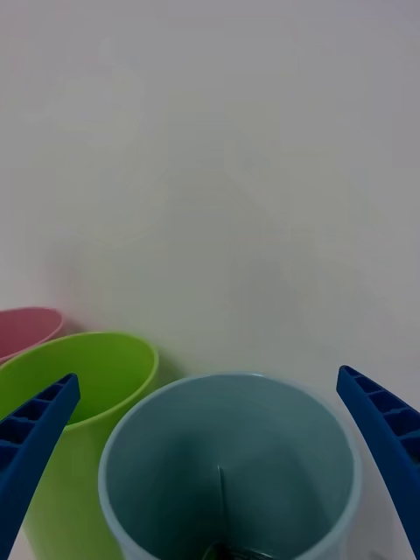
Q: What's the difference between how far pixel (75, 220) is and how far the light blue bin at pixel (227, 455) is from the camera? A rough figure will do. If something is missing from the image, reply "can't see it".
A: 95mm
